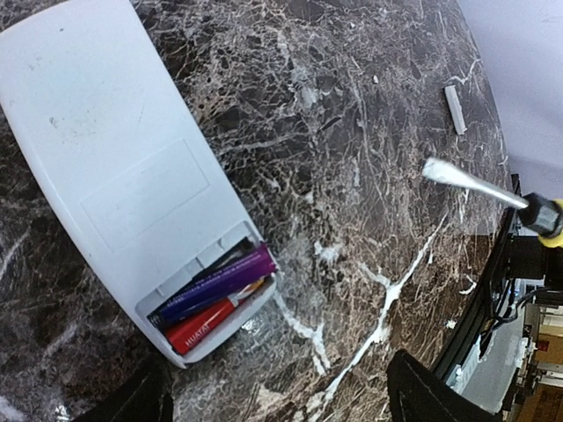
Input: Estimate the camera's range to pixel (183, 43). Tell me briefly.
Output: That's 108 millimeters.
Input: Out of pixel (382, 344) and pixel (301, 161), which is closer in? Tell me briefly.
Output: That would be pixel (301, 161).
Input: Depth of pixel (211, 209) from the viewer? Tell me briefly.
Output: 97 millimeters, roughly.
Input: How far from the camera would you say pixel (153, 241) is? Tell me briefly.
Output: I'd say 85 millimeters.
Input: Say the depth of pixel (236, 24). Tell me briefly.
Output: Maybe 122 millimeters.
